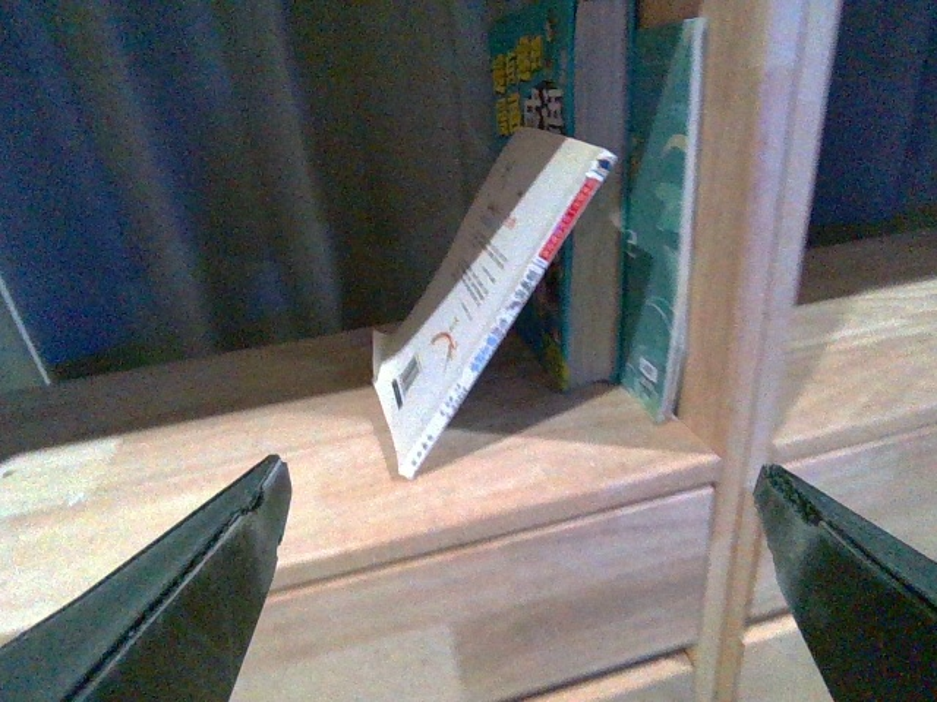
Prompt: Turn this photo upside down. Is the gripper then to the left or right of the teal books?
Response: right

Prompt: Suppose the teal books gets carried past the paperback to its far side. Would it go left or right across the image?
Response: left

